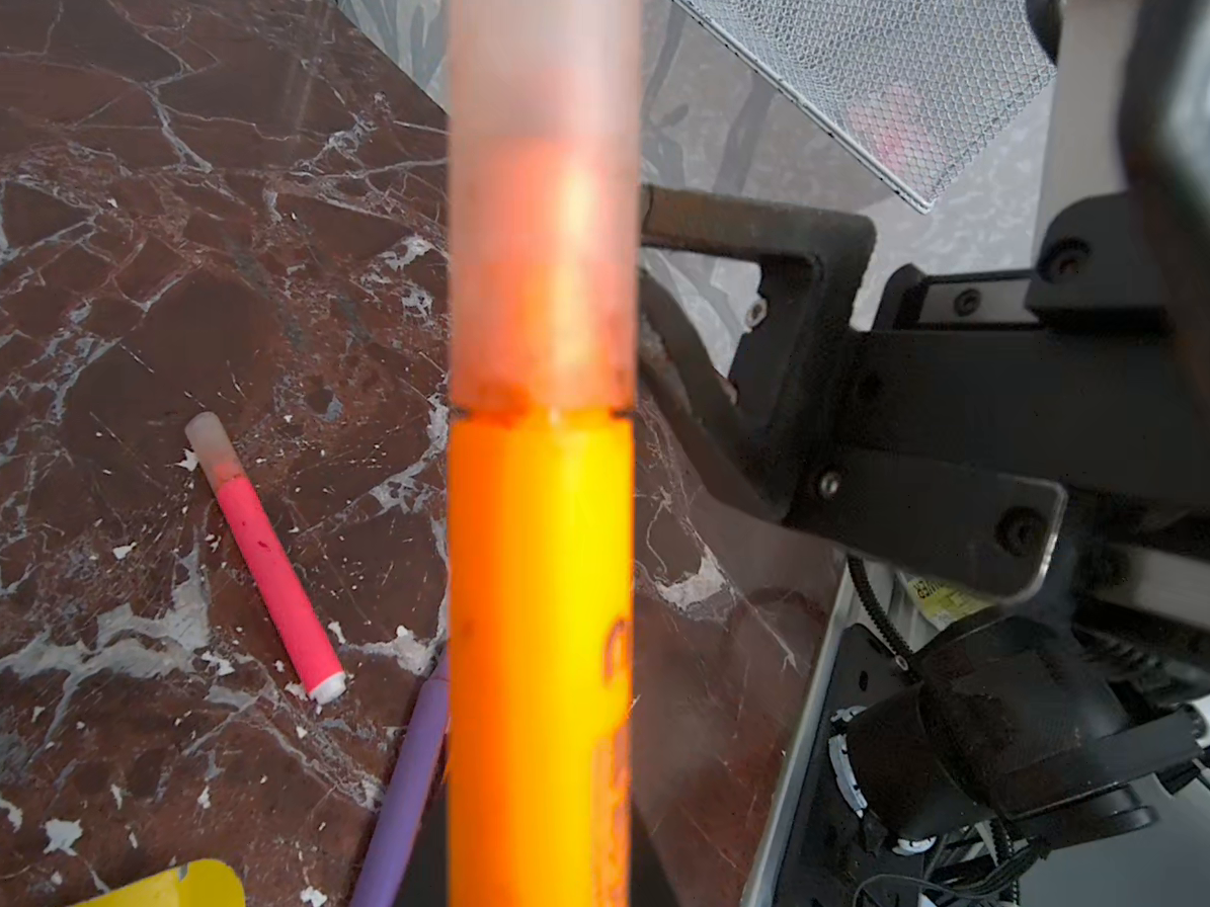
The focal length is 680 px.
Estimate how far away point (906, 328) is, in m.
0.159
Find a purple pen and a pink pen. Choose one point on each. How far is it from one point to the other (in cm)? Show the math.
Purple pen: pixel (412, 779), depth ≈ 26.4 cm
Pink pen: pixel (317, 665), depth ≈ 27.1 cm
Gap in the image plane ≈ 5.5 cm
Depth gap = 27.1 − 26.4 = 0.7 cm
Distance = √(gap in the image plane² + depth gap²) = √(5.5² + 0.7²) = 5.5 cm
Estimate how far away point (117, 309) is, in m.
0.341
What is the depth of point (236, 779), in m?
0.246
